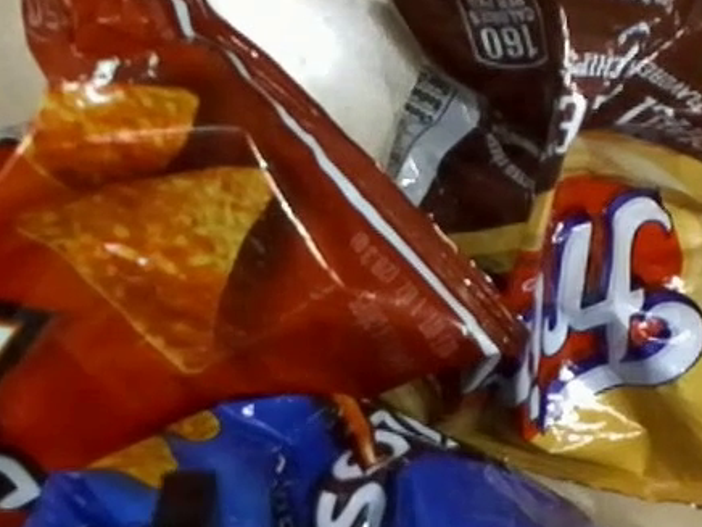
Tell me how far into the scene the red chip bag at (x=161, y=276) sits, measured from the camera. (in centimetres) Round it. Looks like 21 centimetres.
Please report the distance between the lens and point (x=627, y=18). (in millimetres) Point (x=627, y=18) sits about 234 millimetres away.
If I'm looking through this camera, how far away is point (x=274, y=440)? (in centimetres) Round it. Approximately 21 centimetres.
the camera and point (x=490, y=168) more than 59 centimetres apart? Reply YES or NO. NO
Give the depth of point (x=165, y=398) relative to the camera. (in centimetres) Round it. Estimated at 21 centimetres.
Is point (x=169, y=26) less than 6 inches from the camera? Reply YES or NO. NO
